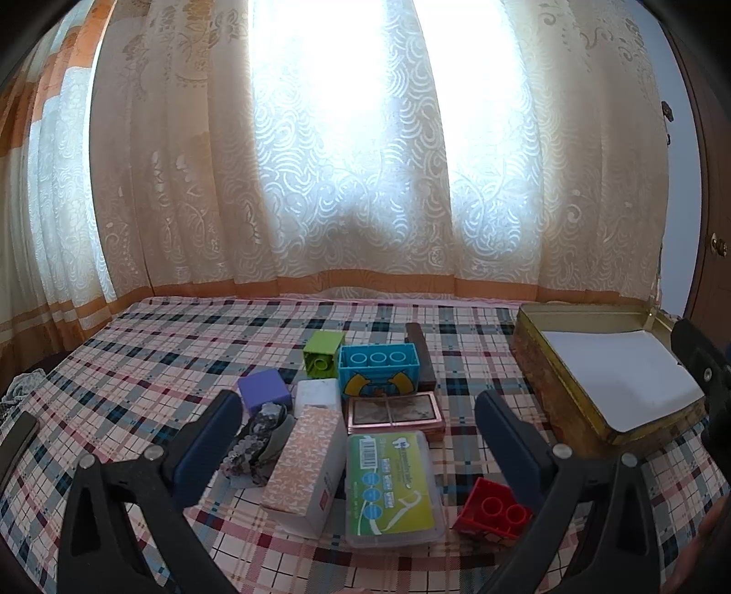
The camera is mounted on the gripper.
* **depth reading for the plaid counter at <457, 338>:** 31 cm
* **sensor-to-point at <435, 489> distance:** 13 cm
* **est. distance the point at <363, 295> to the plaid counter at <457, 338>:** 18 cm
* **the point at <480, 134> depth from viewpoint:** 29 cm
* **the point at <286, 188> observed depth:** 35 cm
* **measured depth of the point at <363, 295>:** 45 cm
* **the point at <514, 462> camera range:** 7 cm
